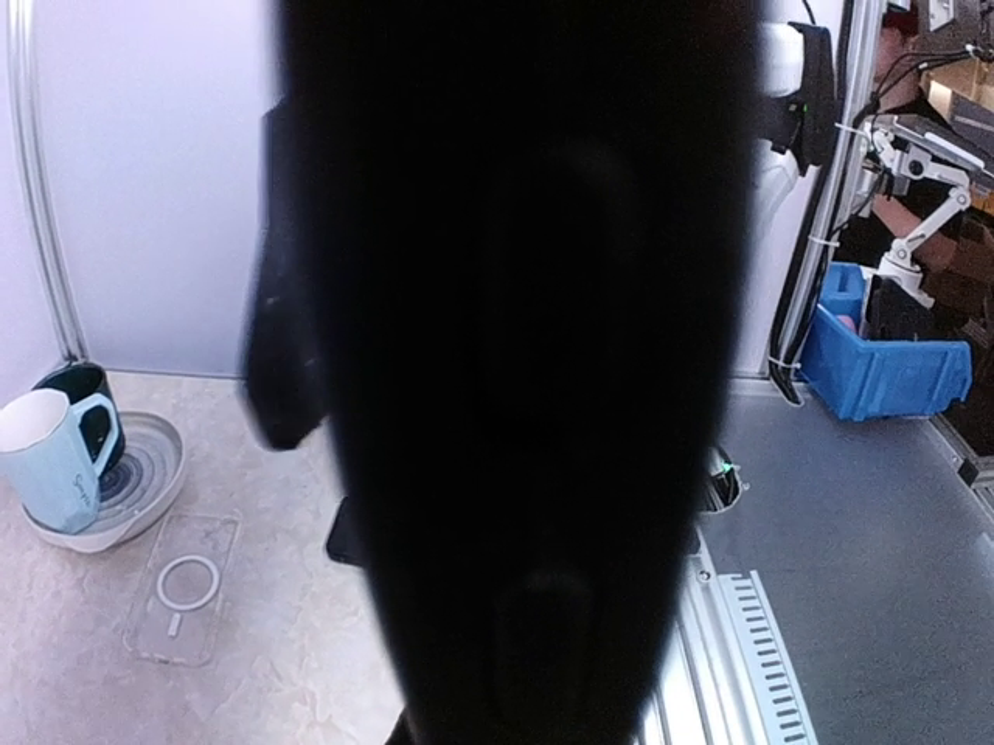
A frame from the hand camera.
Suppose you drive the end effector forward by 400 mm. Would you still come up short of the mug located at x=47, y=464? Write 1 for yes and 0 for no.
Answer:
0
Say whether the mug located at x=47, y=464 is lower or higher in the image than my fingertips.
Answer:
higher
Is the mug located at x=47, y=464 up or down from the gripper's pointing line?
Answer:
down
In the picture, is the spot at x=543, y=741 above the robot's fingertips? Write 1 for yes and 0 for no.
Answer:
0
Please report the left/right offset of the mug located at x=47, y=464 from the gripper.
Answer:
34.9 cm left
